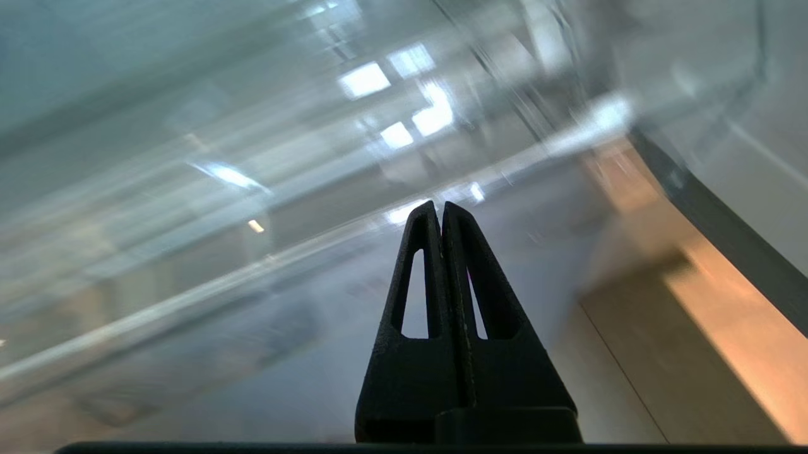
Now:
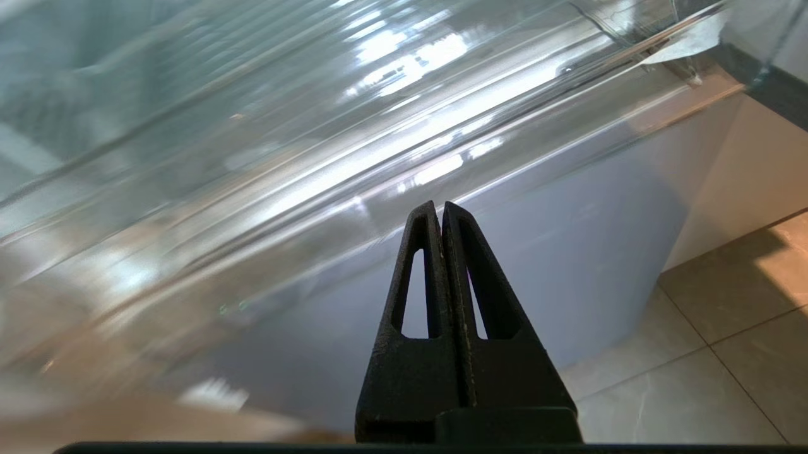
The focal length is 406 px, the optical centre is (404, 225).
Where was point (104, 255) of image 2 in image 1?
out of view
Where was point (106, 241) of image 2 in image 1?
out of view
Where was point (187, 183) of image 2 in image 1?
out of view
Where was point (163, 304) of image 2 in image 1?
out of view
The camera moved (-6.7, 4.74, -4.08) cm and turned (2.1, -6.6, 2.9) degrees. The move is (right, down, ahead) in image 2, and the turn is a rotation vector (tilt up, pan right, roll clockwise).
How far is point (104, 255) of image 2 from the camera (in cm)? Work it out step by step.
In image 1: out of view, so can't triangulate
Estimated depth ≈ 31.6 cm
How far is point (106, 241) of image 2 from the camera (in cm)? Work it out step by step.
In image 1: out of view, so can't triangulate
Estimated depth ≈ 31.3 cm
